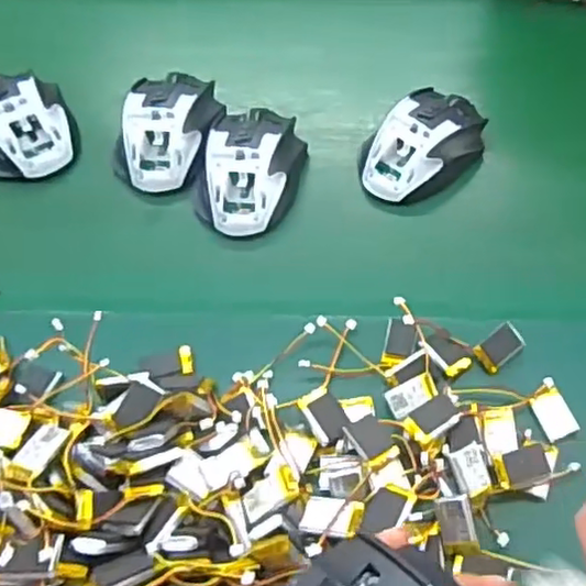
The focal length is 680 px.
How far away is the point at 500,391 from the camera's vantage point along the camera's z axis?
0.416 m

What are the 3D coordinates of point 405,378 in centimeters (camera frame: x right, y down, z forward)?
(7.3, 5.3, 42.4)

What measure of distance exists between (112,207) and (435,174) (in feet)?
0.808

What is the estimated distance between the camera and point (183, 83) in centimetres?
57.8

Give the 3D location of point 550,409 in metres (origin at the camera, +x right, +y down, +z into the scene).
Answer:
(0.160, 0.072, 0.404)

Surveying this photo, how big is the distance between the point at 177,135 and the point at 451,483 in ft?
1.092

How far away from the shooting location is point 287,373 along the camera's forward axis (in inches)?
17.81

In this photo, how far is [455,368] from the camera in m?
0.426

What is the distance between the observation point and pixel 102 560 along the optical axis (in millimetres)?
384

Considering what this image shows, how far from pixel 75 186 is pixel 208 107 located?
0.118 metres

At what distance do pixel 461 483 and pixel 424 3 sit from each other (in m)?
0.537

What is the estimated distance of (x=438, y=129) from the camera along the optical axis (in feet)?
1.670

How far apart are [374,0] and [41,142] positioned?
0.373m

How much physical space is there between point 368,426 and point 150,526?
0.415ft

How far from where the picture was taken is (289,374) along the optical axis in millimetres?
452

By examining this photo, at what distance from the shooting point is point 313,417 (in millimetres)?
414

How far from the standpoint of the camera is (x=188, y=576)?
1.203 feet

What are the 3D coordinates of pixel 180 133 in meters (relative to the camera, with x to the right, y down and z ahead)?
(-0.081, -0.125, 0.549)
